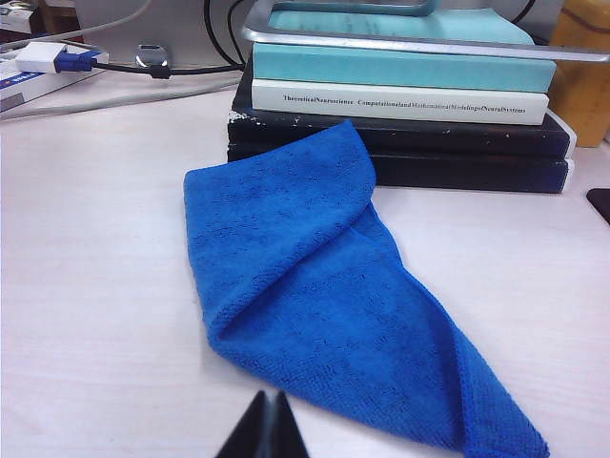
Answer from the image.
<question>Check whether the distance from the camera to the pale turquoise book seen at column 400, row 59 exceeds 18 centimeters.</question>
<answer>yes</answer>
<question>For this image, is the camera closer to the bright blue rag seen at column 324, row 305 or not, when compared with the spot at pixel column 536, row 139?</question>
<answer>yes</answer>
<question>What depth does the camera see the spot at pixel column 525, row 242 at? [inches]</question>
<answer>around 13.0 inches</answer>
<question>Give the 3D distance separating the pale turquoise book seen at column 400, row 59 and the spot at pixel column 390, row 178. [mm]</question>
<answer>around 99 millimeters</answer>
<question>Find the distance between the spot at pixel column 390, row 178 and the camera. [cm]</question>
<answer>around 37.8 centimeters</answer>
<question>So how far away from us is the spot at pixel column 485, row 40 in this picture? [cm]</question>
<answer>around 40.1 centimeters</answer>
